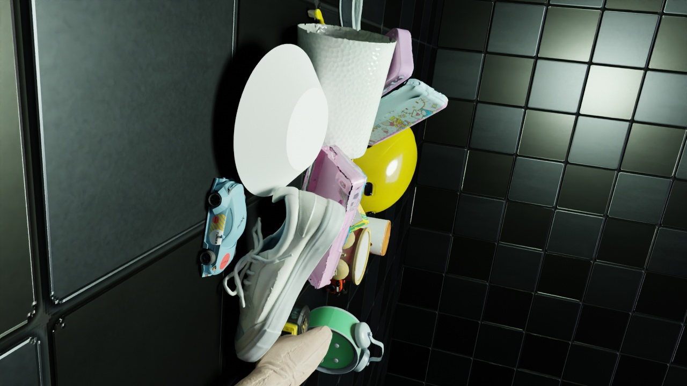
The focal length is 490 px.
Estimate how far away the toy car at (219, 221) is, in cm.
52.7
